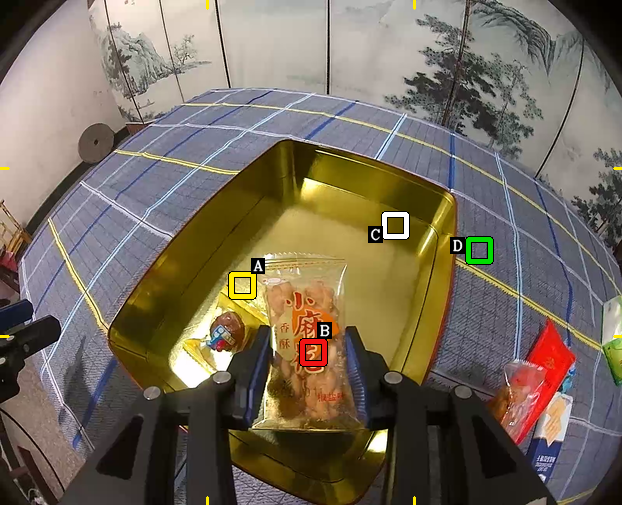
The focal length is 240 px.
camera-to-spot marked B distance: 4.2 inches
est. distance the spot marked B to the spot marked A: 3.9 inches
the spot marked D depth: 7.8 inches
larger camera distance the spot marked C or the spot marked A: The spot marked C
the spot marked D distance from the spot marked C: 3.8 inches
